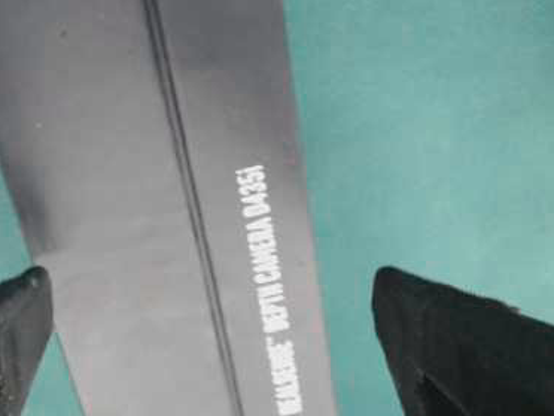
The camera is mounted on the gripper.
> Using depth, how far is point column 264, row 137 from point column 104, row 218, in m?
0.032m.
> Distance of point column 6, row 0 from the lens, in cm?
14.6cm.
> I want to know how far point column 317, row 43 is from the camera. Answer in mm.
254mm.
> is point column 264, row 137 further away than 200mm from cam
No.
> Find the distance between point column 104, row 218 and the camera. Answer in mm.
167mm.
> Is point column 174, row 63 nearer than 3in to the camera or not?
No.
